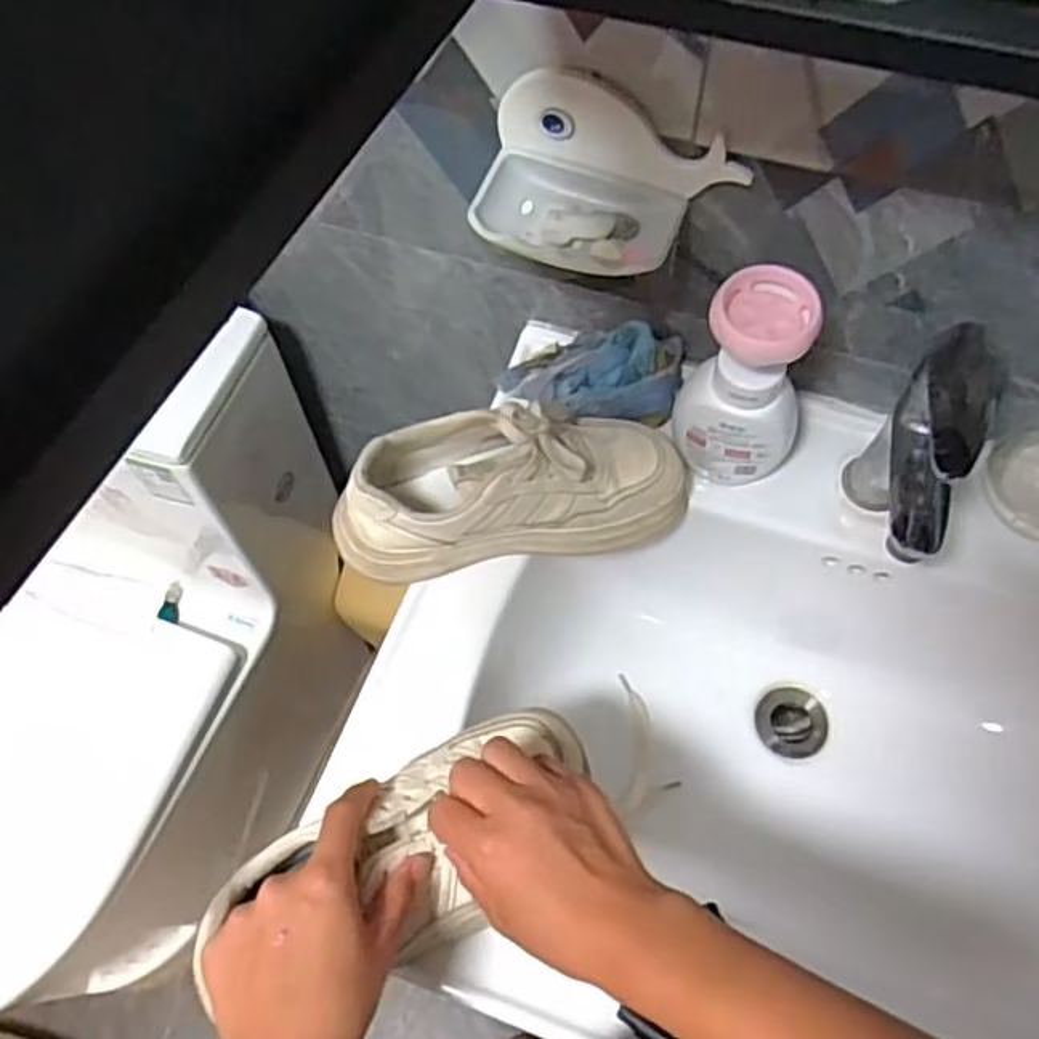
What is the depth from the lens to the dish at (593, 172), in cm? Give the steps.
Edges: (517, 78), (750, 185)
Actual size parallel to the image plane ≈ 15.8 cm
Apparent size = √((750 − 517)² + (185 − 78)²) = 256 px
Focal length ≈ 900 px
Depth = focal length × actual size ÷ apparent size = 900 × 15.8 ÷ 256 = 55.5 cm
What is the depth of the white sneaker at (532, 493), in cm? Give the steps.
Edges: (333, 515), (684, 461)
Actual size parallel to the image plane ≈ 24.2 cm
Apparent size = √((684 − 333)² + (515 − 461)²) = 355 px
Depth = focal length × actual size ÷ apparent size = 900 × 24.2 ÷ 355 = 61.4 cm
